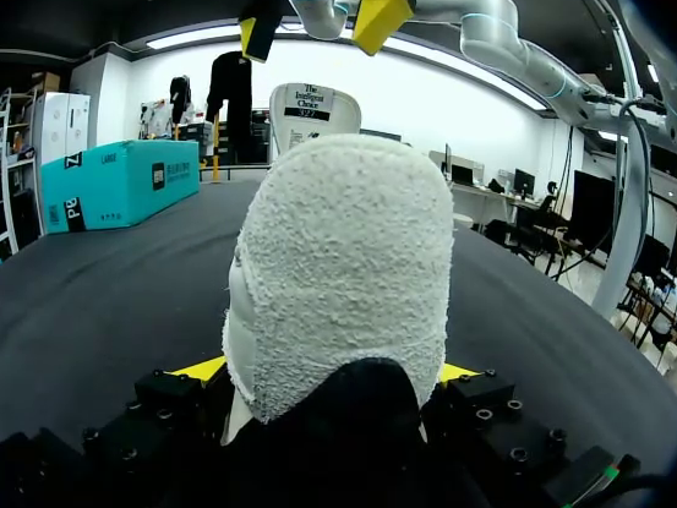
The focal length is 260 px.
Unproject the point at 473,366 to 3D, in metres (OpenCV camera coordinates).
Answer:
(0.092, 0.075, 0.146)

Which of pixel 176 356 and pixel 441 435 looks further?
pixel 176 356

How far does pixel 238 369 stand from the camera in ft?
0.209

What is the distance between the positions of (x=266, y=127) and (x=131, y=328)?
278.4cm

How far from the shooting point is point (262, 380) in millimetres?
59

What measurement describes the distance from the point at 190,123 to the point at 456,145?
353.3cm

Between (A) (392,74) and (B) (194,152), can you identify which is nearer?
(B) (194,152)

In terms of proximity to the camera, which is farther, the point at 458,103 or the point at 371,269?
the point at 458,103

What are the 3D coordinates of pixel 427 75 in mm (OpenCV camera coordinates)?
(1274, -2495, 2824)

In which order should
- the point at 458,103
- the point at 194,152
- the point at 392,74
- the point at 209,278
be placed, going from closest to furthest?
the point at 209,278 < the point at 194,152 < the point at 392,74 < the point at 458,103

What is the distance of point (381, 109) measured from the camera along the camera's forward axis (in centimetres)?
295.3

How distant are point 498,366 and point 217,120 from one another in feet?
7.788

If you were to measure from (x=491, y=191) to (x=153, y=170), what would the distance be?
3.742 m

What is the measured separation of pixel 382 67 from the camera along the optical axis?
2.733 metres

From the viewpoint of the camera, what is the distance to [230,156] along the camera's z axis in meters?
2.484

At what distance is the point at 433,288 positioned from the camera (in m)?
0.062

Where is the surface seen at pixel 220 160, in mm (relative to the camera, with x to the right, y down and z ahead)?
(-1281, -1039, 2514)

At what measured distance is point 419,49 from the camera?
7.925 ft

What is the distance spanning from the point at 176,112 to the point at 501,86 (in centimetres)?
427.7

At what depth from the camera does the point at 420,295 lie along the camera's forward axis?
6.1 centimetres

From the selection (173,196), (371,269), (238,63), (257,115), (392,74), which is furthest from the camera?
(392,74)

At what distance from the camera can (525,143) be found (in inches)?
132.11

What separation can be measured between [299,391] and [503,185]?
4.495m
